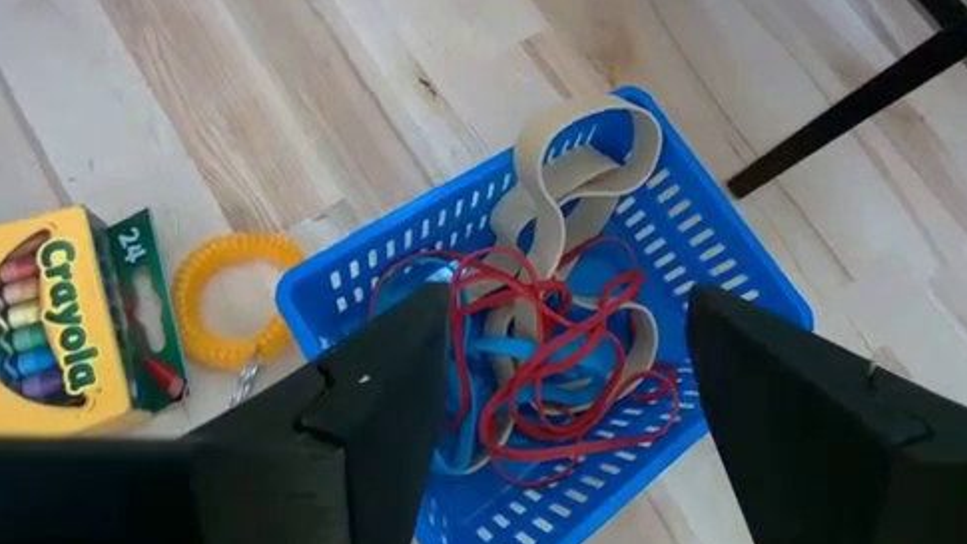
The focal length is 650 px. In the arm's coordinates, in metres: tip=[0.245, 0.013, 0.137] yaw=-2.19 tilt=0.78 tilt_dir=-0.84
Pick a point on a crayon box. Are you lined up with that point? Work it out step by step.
Crayon box: pixel (18, 353)
Going straight down, the gripper lands at: (449, 396)
Error right in the picture ~ -0.137 m
Error up in the picture ~ 0.006 m
Picture right, in the arm's axes = (cos(yaw), sin(yaw)) = (cos(-2.19), sin(-2.19)) = (-0.580, -0.814)
Picture up, in the arm's axes = (-sin(yaw), cos(yaw)) = (0.814, -0.580)
Move = error right * picture right + error up * picture up = -0.137 * (-0.580, -0.814) + 0.006 * (0.814, -0.580) = (0.084, 0.108) m
Target = tip + move = (0.245, 0.013) + (0.084, 0.108) = (0.329, 0.121) m
Distance to move = sqrt(0.084**2 + 0.108**2) = 0.137 m
Lined up (within 0.02 m)? 0.137 >= 0.02, so no
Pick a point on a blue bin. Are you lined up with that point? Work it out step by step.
Blue bin: pixel (483, 515)
Going straight down, the gripper lands at: (449, 396)
Error right in the picture ~ 0.012 m
Error up in the picture ~ -0.041 m
Picture right, in the arm's axes = (cos(yaw), sin(yaw)) = (cos(-2.19), sin(-2.19)) = (-0.580, -0.814)
Picture up, in the arm's axes = (-sin(yaw), cos(yaw)) = (0.814, -0.580)
Move = error right * picture right + error up * picture up = 0.012 * (-0.580, -0.814) + (-0.041) * (0.814, -0.580) = (-0.040, 0.014) m
Target = tip + move = (0.245, 0.013) + (-0.040, 0.014) = (0.205, 0.027) m
Distance to move = sqrt((-0.040)**2 + 0.014**2) = 0.042 m
Lined up (within 0.02 m)? 0.042 >= 0.02, so no
